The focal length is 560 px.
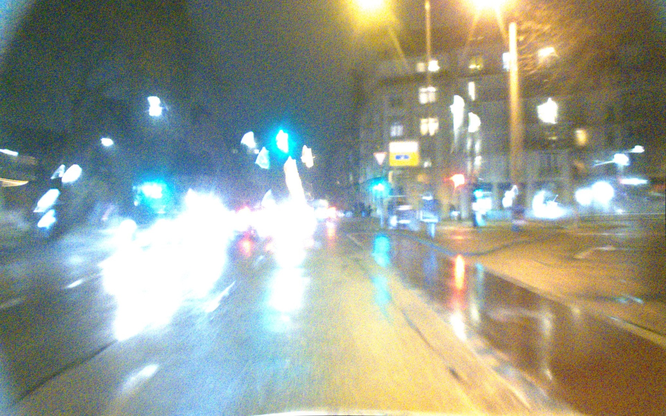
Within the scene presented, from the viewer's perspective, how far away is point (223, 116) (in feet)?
121

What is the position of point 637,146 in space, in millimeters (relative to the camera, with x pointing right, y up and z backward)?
(32310, 6018, -60494)

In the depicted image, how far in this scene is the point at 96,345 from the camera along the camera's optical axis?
6063mm

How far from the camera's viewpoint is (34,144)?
1371 inches

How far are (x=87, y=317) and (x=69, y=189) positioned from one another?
29565 millimetres

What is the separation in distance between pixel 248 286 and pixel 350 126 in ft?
64.5

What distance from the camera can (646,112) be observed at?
6005 cm

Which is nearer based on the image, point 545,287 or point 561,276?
point 545,287

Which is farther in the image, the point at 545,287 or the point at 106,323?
the point at 545,287

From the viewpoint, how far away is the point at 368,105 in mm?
35509

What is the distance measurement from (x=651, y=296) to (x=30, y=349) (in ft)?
29.4

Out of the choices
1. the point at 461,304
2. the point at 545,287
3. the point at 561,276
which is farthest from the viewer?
the point at 561,276

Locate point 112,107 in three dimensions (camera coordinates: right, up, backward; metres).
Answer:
(-16.33, 6.65, -40.45)

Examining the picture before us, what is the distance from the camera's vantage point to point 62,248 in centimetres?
2508

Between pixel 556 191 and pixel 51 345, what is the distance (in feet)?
213

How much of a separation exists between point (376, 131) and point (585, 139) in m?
38.0

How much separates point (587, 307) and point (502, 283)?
2.28m

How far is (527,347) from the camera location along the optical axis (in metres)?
5.98

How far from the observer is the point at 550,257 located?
15.1 m

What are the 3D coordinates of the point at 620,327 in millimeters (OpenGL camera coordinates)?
(3439, -1427, -6833)

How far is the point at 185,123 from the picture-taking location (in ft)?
136

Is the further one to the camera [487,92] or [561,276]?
[487,92]

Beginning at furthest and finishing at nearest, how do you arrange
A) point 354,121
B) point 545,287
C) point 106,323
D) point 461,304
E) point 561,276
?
1. point 354,121
2. point 561,276
3. point 545,287
4. point 461,304
5. point 106,323
